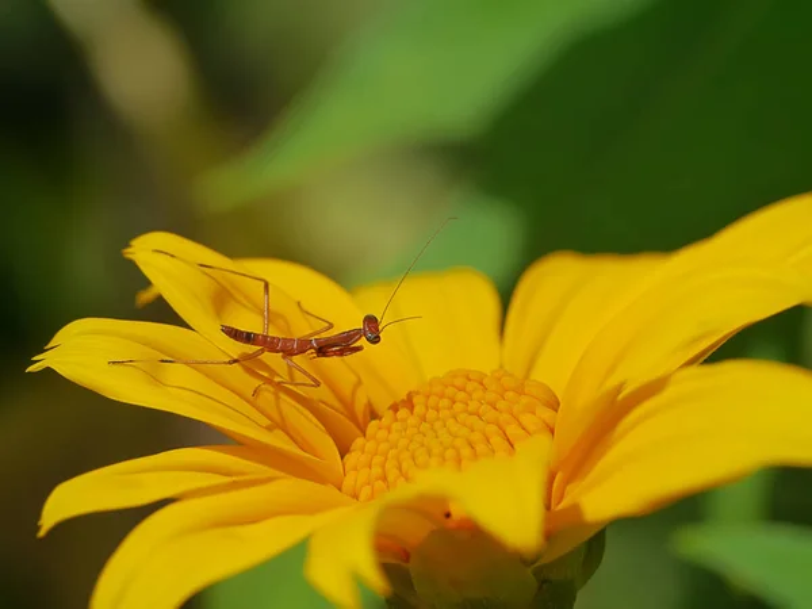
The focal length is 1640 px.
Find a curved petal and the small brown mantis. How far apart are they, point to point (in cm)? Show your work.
Curved petal: pixel (191, 390), depth ≈ 14.8 cm
Small brown mantis: pixel (298, 343), depth ≈ 16.6 cm
Difference across the image ≈ 0.9 cm
Depth difference = 16.6 - 14.8 = 1.8 cm
Distance = √(difference across the image² + depth difference²) = √(0.9² + 1.8²) = 2.0 cm
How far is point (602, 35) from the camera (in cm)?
21.1
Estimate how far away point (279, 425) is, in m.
0.155
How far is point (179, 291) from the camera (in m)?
0.156
